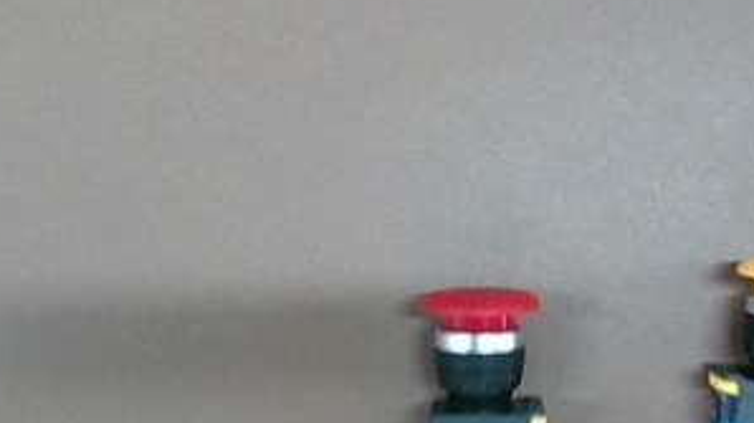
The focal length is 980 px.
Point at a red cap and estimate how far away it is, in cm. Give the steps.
Pixel: (464, 310)
Opposite edges: (423, 310), (537, 310)
Size in pixels = 537 − 423 = 114 px
Physical size ≈ 3.6 cm
Depth = focal length × physical size ÷ size in pixels = 980 × 3.6 ÷ 114 = 30.9 cm
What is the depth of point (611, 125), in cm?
32.8
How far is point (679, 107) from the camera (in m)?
0.33
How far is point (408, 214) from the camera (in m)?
0.33
